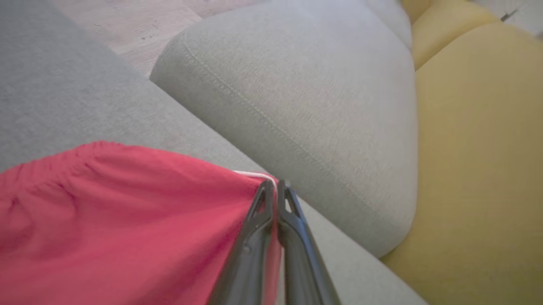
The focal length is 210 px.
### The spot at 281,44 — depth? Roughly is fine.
Somewhere near 0.38 meters.

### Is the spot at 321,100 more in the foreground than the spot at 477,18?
yes

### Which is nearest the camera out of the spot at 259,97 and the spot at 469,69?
The spot at 259,97 is nearer.

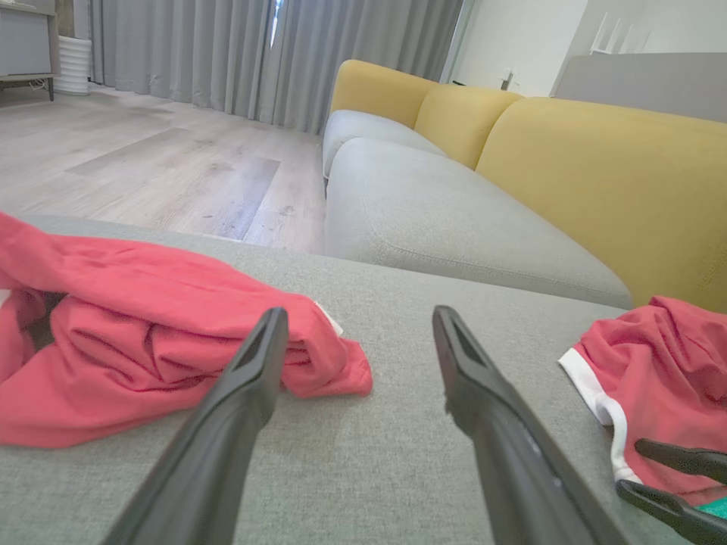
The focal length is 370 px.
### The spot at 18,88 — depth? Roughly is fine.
Somewhere near 2.31 meters.

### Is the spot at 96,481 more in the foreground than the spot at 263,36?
yes

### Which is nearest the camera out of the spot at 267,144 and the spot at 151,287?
The spot at 151,287 is nearer.

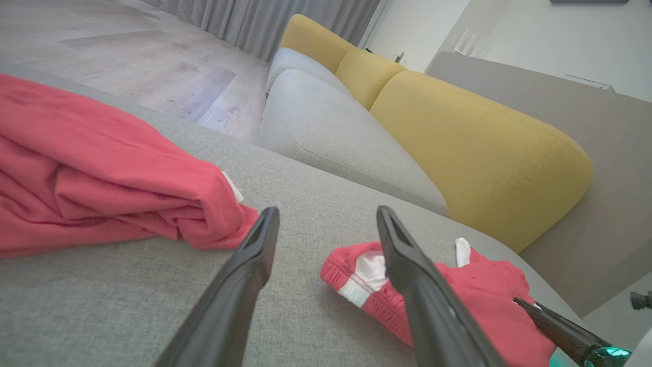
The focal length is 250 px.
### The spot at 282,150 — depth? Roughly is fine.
Somewhere near 0.58 meters.

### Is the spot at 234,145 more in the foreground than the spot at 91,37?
yes

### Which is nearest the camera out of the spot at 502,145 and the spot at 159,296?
The spot at 159,296 is nearer.

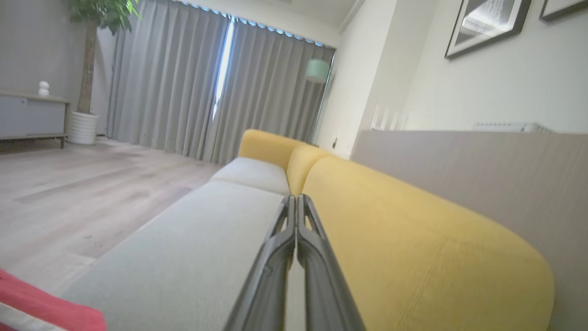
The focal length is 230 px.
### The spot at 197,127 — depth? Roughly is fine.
Somewhere near 3.31 meters.

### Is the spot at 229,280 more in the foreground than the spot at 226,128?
yes

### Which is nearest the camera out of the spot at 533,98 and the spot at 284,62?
The spot at 533,98 is nearer.

